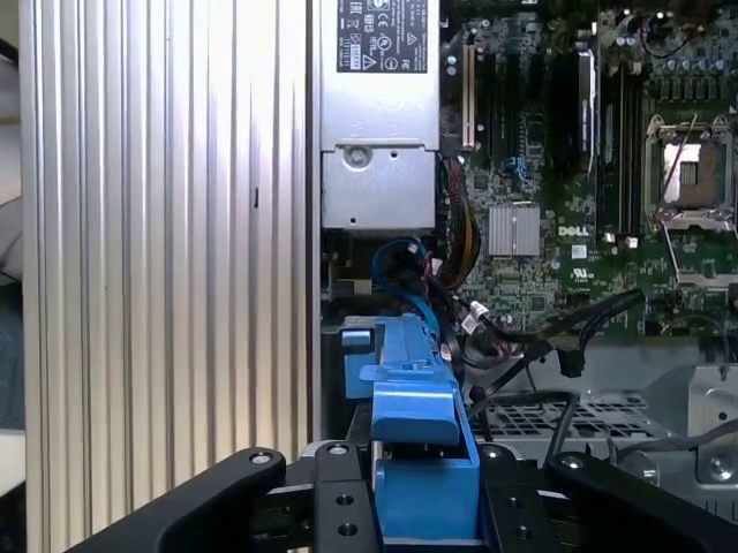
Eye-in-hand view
Measured from the camera, the closer of point <637, 468> and point <89, 119> is point <637, 468>.
Measured from the camera, the closer of point <625, 108> and point <166, 520> is point <166, 520>.
The distance from point <89, 119> to point <166, 520> is 45 cm.
From the viewpoint of this photo, point <145, 67> is 42 cm away.
The camera sees point <144, 330> at a depth of 43 cm.
Point <240, 45> has a depth from the camera of 42 cm.
A straight line from point <637, 468> to point <625, 108> would be 29 cm long.
